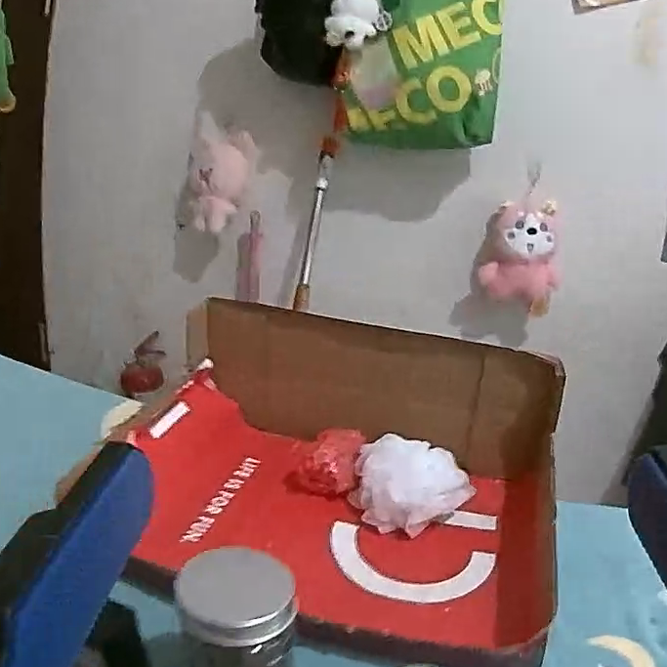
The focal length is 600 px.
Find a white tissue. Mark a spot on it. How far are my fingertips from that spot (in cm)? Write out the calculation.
Where the fingertips would meet: at (392, 447), depth ≈ 12.9 cm
White tissue: at (416, 484), depth ≈ 47.2 cm
Forward = object depth - fingertip depth = 47.2 - 12.9 = 34.3 cm
Right of the fingertips ≈ 2.3 cm
Down from the fingertips ≈ 12.9 cm
Distance = √(forward² + right² + down²) = √(34.3² + 2.3² + 12.9²) = 36.7 cm
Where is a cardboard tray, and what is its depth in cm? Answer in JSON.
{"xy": [465, 599], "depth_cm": 40.8}
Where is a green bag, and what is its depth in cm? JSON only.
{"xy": [432, 70], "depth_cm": 113.1}
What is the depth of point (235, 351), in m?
0.600
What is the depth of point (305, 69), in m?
1.251
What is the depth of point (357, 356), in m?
0.573
